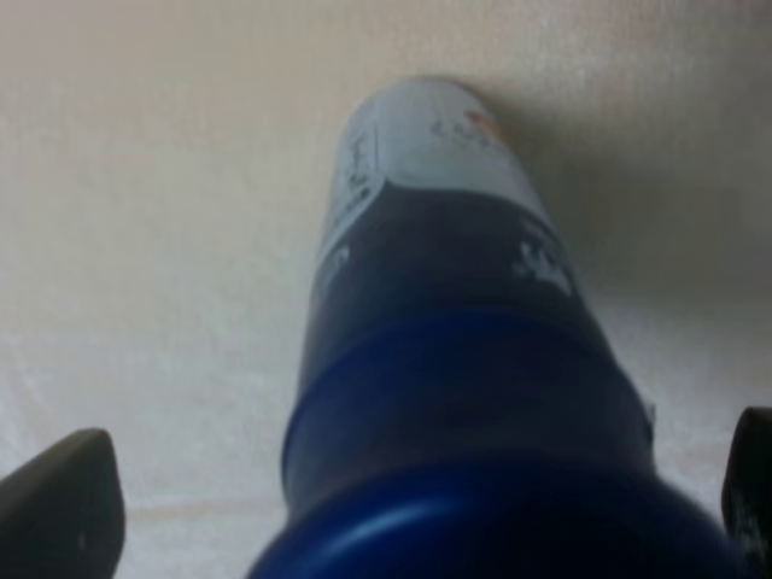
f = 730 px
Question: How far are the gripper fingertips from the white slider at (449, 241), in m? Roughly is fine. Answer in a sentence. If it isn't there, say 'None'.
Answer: None

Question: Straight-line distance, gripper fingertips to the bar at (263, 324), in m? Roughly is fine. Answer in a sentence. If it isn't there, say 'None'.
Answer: None

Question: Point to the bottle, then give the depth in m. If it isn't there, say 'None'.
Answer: (446, 303), 0.09 metres

